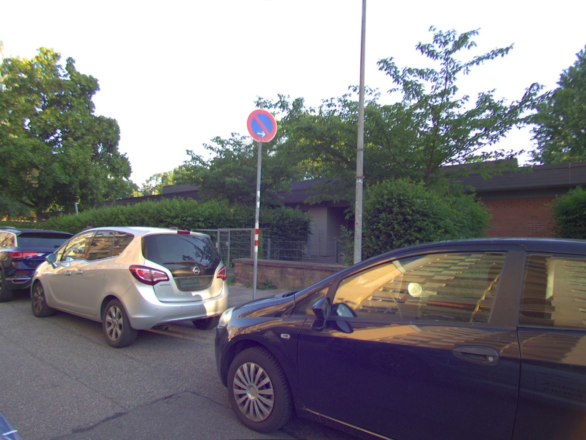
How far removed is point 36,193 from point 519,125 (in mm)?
26055

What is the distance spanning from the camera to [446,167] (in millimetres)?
11513

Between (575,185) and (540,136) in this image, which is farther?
(540,136)

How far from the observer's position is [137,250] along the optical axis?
4.64m

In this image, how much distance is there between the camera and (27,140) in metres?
19.1

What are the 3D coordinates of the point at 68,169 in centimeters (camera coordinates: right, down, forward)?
(-1266, -277, 1981)

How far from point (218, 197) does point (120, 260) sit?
1215 centimetres

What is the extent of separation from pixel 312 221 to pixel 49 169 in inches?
680

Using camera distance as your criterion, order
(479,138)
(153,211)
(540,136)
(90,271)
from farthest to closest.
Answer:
(540,136), (153,211), (479,138), (90,271)

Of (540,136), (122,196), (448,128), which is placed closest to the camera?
(448,128)

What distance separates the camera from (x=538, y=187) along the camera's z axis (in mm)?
14771

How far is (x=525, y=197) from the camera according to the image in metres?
15.2

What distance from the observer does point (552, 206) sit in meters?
14.6

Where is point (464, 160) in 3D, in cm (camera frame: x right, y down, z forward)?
(475, -161, 1051)

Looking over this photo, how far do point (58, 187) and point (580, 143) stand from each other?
47636 millimetres

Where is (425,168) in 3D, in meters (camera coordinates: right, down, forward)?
(4.15, -1.57, 11.84)

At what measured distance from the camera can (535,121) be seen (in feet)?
34.1

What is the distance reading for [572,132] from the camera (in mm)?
39872

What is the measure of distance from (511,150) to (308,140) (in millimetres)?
6191

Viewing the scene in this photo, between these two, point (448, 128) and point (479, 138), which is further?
point (448, 128)

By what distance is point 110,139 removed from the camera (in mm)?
22718

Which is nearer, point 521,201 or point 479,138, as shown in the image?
point 479,138

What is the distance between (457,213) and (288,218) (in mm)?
8328
